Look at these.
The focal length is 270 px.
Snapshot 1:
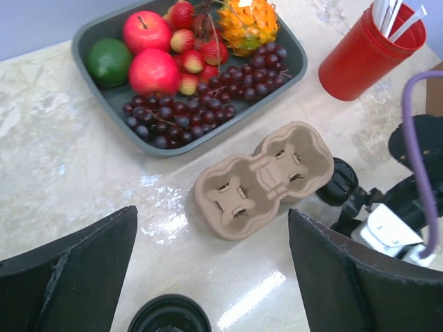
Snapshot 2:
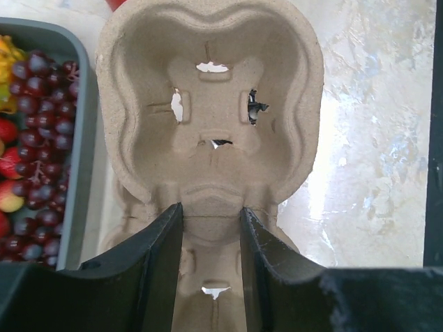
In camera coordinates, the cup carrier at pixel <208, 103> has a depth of 0.170 meters.
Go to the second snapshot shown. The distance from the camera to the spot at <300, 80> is 0.127 meters.
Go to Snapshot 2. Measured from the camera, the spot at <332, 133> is 0.352 meters away.
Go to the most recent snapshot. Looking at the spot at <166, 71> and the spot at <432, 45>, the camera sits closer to the spot at <166, 71>.
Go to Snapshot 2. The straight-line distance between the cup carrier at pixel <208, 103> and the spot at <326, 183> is 0.233 meters.
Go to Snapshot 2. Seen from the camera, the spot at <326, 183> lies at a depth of 0.344 meters.
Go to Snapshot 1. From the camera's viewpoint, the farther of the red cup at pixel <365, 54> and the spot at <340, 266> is the red cup at pixel <365, 54>.
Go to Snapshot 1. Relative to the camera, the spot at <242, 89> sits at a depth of 0.468 meters.
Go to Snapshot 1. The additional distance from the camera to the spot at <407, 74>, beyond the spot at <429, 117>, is 0.353 meters.
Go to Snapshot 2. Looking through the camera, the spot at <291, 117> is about 0.133 meters away.
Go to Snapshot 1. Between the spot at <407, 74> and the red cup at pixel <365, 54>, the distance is 0.257 meters.
